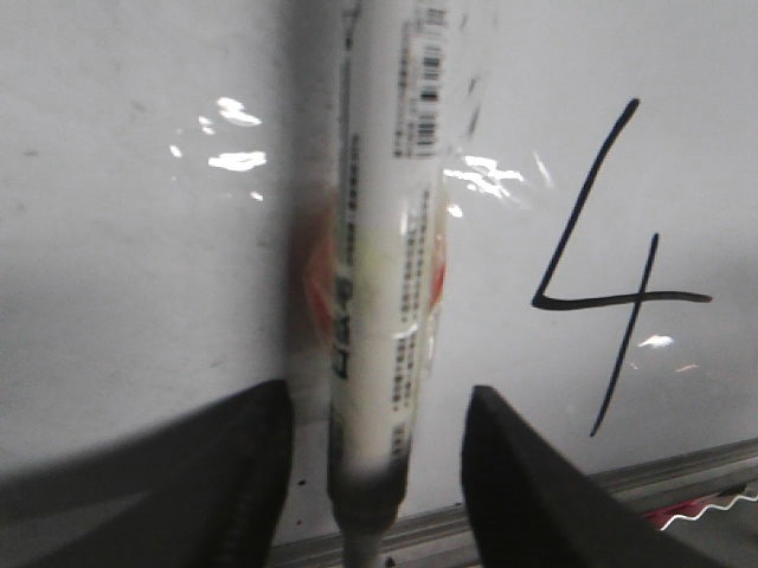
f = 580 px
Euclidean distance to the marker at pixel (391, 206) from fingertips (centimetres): 5
